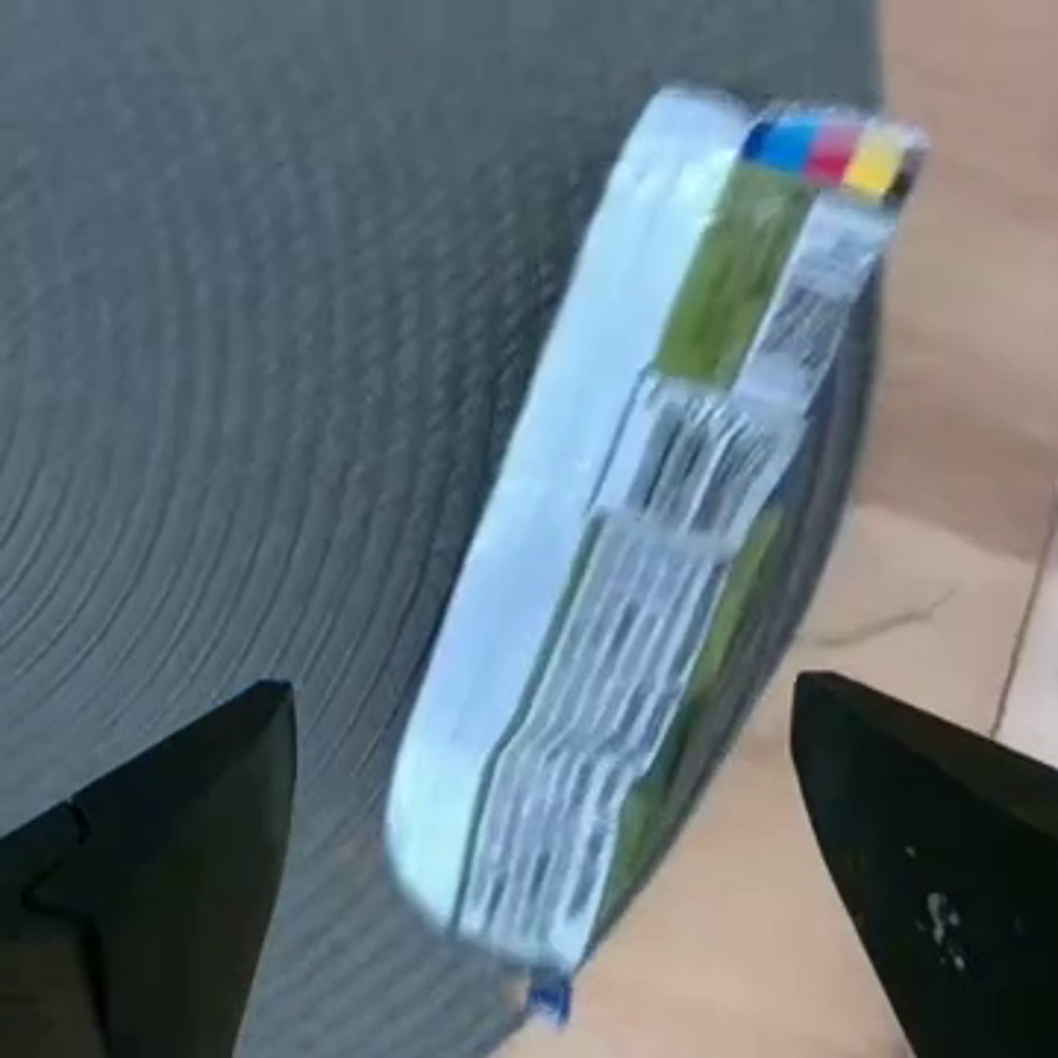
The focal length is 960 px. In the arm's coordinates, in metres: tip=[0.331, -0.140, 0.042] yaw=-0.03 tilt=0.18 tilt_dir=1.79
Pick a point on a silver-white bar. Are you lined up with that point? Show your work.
Silver-white bar: pixel (636, 530)
Where the gripper would land: (533, 650)
Gap right in the image ≈ 0.013 m
Gap up in the image ≈ 0.016 m
Image right, in the arm's axes = (cos(yaw), sin(yaw)) = (cos(-0.03), sin(-0.03)) = (1.000, -0.030)
Image up, in the arm's axes = (-sin(yaw), cos(yaw)) = (0.030, 1.000)
Move = gap right × image right + gap up × image up = 0.013 × (1.000, -0.030) + 0.016 × (0.030, 1.000) = (0.013, 0.016) m
Target = tip + move = (0.331, -0.140) + (0.013, 0.016) = (0.344, -0.124) m
Distance to move = √(0.013² + 0.016²) = 0.021 m
Lined up (within 0.02 m)? 0.021 ≥ 0.02, so no
